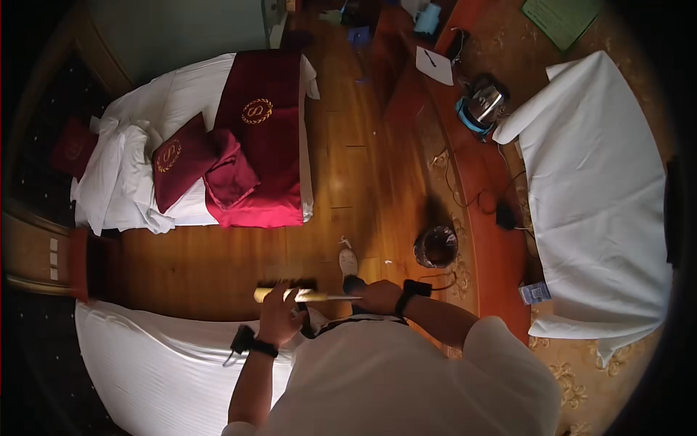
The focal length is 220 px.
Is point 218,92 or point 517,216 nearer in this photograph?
point 517,216

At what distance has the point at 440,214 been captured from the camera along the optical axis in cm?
139.1

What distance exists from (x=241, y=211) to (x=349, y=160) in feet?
2.830

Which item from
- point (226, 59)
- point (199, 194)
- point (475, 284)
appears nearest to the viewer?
point (475, 284)

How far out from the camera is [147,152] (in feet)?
2.847

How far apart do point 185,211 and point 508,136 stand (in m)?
1.578

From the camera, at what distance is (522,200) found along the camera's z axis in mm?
725

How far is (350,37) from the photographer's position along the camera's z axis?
5.985 feet

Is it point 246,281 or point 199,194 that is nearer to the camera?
point 199,194

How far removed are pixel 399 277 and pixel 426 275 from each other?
7.19 inches

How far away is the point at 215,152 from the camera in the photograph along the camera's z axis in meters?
0.958

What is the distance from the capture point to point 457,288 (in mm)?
1211

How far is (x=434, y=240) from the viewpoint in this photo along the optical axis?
4.259 feet

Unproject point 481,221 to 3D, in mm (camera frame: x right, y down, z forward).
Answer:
(534, 33, 733)

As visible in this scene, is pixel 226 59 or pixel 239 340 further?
pixel 226 59

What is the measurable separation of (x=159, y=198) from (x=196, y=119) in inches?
19.33

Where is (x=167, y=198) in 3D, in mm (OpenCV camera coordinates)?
(-933, -80, 928)

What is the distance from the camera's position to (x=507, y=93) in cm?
66.9

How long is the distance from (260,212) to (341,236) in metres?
0.572

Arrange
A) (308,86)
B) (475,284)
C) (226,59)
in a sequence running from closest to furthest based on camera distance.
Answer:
(475,284) → (226,59) → (308,86)

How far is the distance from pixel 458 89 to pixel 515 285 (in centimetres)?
93.5

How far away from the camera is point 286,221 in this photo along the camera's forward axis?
1.149 m

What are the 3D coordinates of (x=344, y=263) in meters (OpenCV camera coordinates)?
(0.016, 0.299, 1.323)
